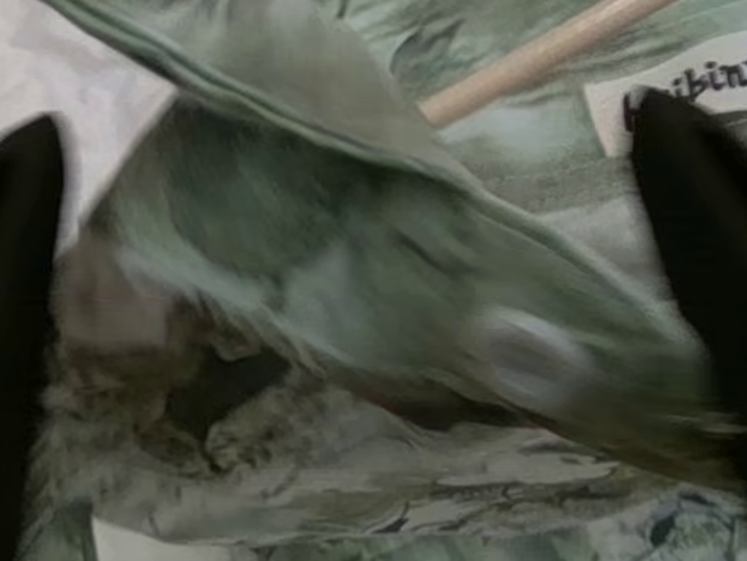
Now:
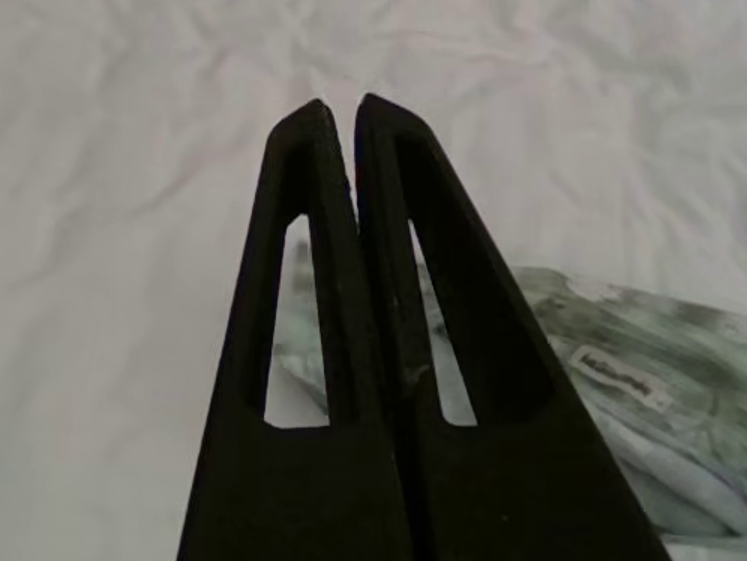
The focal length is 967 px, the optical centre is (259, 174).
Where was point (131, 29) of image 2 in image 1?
out of view
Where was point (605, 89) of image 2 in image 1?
[83, 97]
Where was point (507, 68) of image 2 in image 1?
out of view
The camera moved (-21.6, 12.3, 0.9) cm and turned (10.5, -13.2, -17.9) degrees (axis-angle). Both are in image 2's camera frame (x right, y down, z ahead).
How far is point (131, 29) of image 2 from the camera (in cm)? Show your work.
Match in image 1: out of view, so can't triangulate
Depth ≈ 69.5 cm
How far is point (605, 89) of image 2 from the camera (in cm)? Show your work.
Match in image 1: (83, 97)
Lens distortion: small
Corrected for the turn = (83, 97) rotated by (-10.5, 13.2, 17.9) degrees = (309, 257)
Parallax in x = 309 - 605 = -296 px
Pixels from centre = 309 - 259 = 50 px
Depth = (focal length × move right - pixels from centre × move ahead) / parallax = (967 × (-21.6) - 50 × 0.9) / (-296) = (-20887.2 - 45) / (-296) = -20932.2 / (-296) = 70.7 cm
